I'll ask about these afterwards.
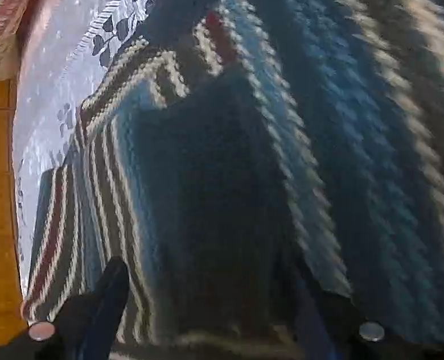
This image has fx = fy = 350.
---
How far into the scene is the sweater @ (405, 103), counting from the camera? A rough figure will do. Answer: 8 cm.
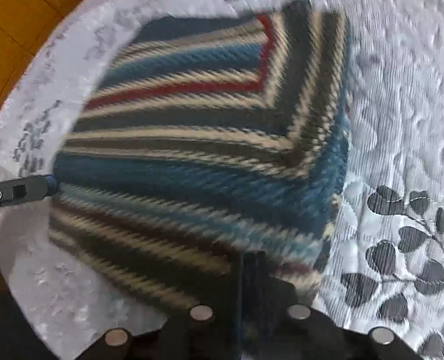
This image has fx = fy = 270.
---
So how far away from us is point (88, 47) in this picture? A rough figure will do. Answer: 46 cm.
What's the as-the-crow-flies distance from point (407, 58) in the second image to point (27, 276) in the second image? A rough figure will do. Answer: 50 cm.
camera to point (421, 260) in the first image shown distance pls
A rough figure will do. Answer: 8 cm.
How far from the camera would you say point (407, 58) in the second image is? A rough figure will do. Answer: 18 cm.
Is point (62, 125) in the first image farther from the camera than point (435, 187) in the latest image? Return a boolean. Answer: True
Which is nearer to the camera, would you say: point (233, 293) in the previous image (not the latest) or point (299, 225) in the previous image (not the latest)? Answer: Point (299, 225) in the previous image (not the latest).
